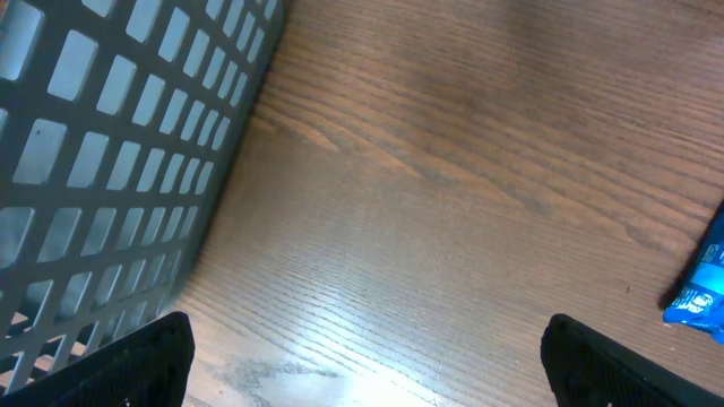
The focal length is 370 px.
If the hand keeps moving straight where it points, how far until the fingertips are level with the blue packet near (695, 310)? 0.135 metres.
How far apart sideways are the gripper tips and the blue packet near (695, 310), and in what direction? Right 0.242 metres.
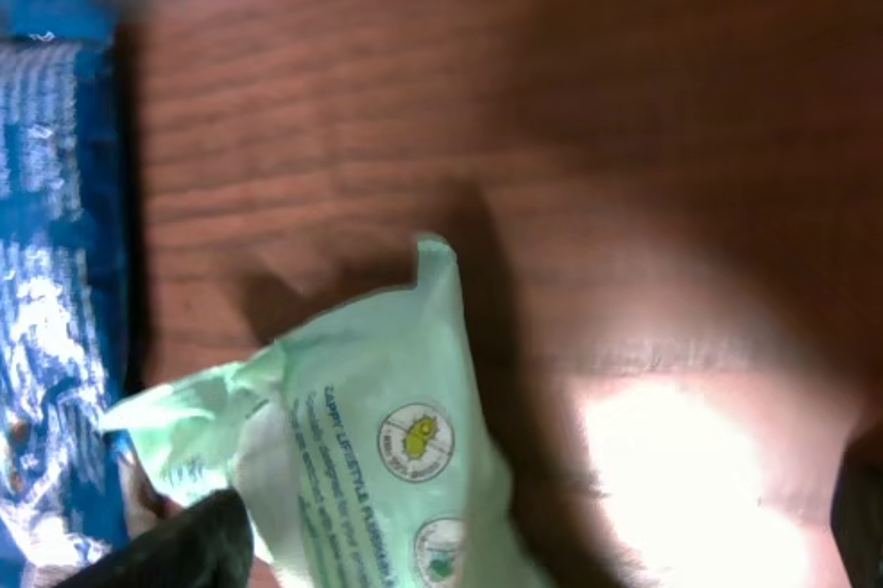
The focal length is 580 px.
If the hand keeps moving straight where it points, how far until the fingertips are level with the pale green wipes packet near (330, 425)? 0.006 metres.
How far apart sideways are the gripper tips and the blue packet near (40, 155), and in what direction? Left 0.104 metres.
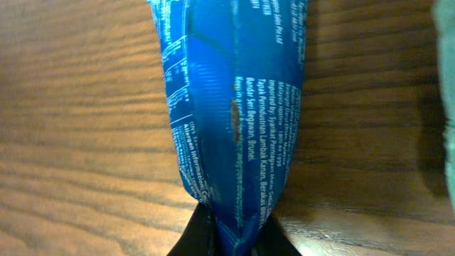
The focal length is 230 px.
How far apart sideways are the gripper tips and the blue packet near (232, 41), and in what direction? Right 0.002 metres.
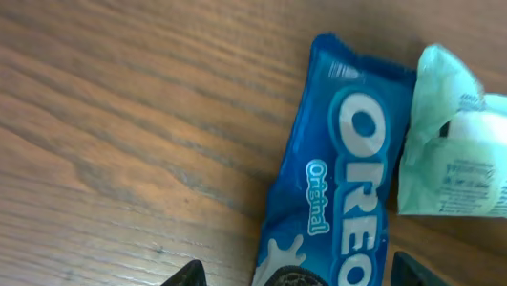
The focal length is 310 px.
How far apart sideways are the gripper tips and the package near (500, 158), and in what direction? Right 0.090 metres.
